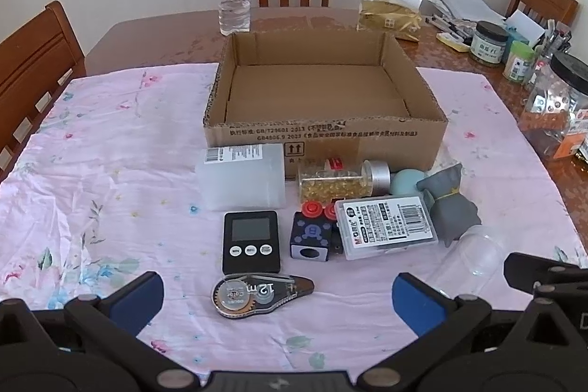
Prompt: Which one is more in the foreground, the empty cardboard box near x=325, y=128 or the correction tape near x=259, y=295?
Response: The correction tape is closest.

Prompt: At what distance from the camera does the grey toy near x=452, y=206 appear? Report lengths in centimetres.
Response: Maybe 30.9 cm.

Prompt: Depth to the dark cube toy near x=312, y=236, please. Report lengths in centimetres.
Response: Looks like 30.3 cm.

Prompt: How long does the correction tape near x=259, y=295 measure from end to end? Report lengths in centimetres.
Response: Probably 8.7 cm.

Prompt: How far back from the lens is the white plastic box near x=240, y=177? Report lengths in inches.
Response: Around 12.5 in.

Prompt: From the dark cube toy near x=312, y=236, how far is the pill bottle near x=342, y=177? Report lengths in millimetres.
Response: Straight line: 68 mm.

